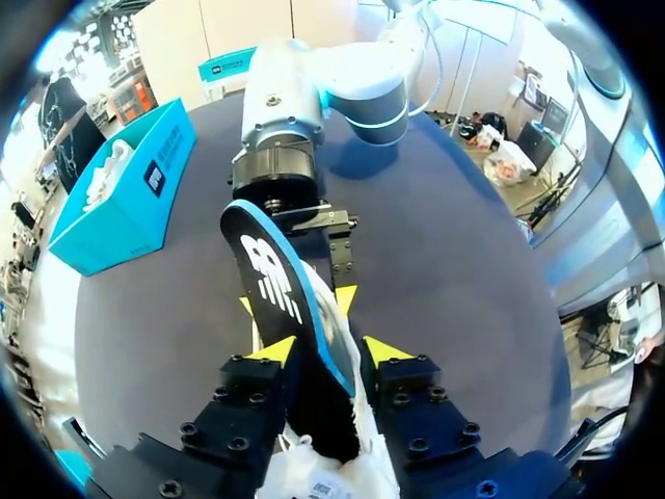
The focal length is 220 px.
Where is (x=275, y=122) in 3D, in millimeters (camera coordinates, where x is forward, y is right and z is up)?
(186, -55, 132)

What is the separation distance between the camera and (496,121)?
59.58 inches

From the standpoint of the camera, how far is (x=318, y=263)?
27.8 cm

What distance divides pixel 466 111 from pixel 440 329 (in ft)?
8.92

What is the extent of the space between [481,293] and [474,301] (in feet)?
0.07

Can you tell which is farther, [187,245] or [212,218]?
[212,218]

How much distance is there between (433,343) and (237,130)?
1.940 feet

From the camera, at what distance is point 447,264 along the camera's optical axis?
0.28 m

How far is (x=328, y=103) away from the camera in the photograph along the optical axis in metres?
0.25

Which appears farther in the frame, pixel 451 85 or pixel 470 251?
pixel 451 85

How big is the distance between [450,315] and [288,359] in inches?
8.98

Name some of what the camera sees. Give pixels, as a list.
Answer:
- blue-edged insole [272, 279]

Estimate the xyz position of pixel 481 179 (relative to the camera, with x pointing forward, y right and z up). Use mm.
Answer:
(365, 318, 159)

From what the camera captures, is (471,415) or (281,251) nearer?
(281,251)

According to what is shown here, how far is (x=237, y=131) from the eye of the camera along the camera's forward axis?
0.45m

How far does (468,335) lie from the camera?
228 millimetres

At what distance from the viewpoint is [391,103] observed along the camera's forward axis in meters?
0.22

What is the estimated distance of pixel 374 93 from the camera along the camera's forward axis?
0.20m
